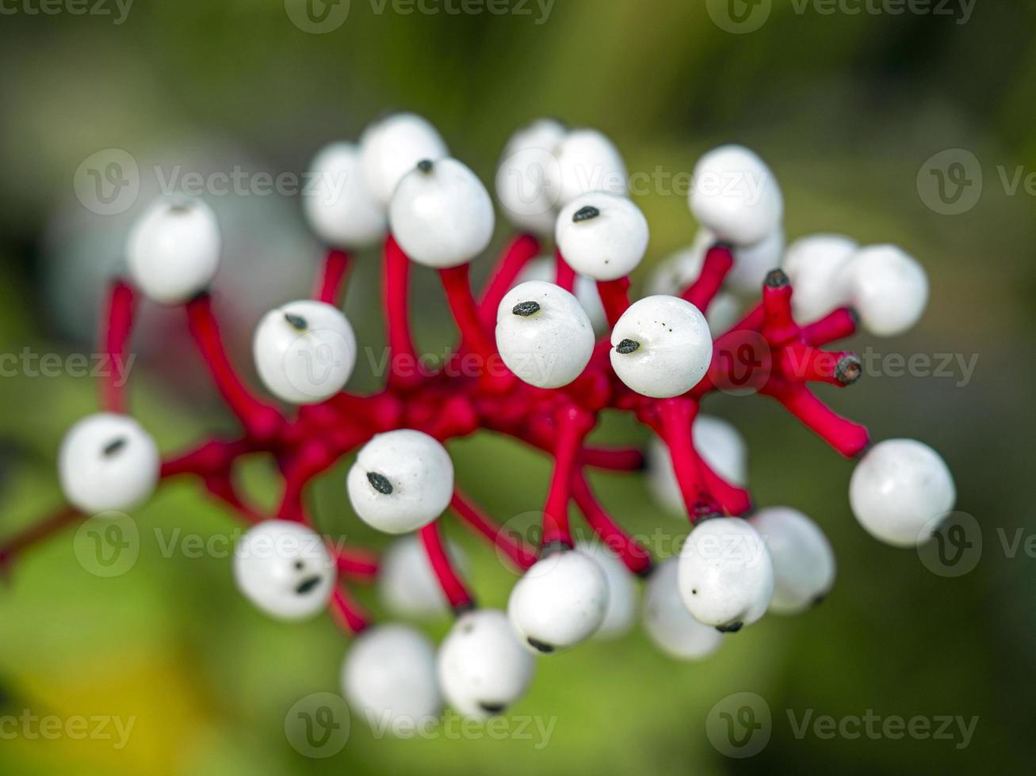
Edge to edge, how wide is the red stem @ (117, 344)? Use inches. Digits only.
0.1
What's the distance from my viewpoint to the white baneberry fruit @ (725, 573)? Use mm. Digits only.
116
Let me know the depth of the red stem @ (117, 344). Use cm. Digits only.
13.9
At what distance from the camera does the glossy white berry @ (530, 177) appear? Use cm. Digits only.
13.7
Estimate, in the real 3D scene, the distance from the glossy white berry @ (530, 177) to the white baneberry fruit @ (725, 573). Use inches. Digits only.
1.6
